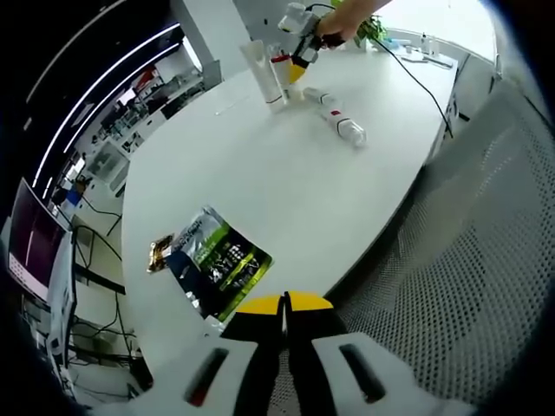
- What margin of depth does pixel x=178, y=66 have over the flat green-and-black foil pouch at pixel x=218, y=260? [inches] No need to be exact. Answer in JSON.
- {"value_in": 105}
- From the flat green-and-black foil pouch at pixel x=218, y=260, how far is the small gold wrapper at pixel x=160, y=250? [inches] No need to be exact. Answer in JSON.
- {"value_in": 5}
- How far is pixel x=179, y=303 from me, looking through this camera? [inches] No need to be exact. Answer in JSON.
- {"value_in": 8}
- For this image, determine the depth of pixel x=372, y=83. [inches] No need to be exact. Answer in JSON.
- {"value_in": 15}
